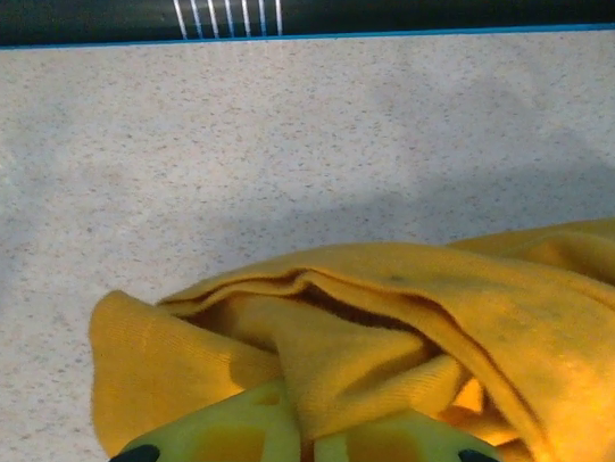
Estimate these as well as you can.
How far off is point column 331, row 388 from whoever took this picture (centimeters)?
7.1 centimeters
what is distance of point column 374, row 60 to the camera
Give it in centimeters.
47.0 centimeters
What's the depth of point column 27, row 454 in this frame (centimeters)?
27.1 centimeters
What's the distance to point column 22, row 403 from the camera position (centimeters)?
28.7 centimeters
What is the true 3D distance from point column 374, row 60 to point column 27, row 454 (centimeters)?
45.1 centimeters
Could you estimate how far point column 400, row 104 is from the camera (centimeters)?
43.5 centimeters
